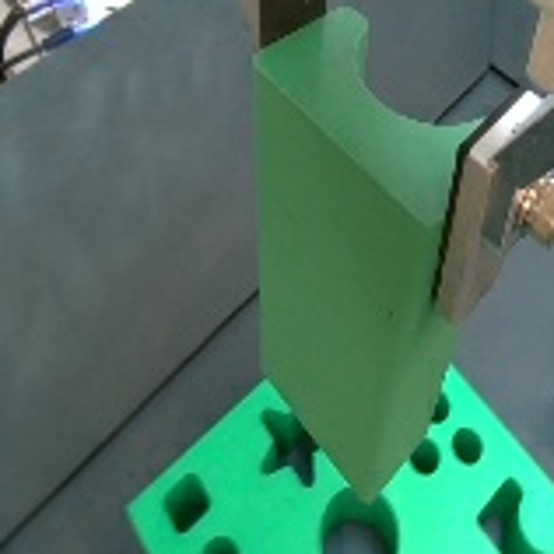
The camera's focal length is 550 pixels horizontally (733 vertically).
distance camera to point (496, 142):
10 cm
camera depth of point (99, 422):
44 cm
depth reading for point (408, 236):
12 cm
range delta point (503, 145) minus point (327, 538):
-29 cm
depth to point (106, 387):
44 cm
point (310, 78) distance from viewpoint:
14 cm
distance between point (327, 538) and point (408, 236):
31 cm
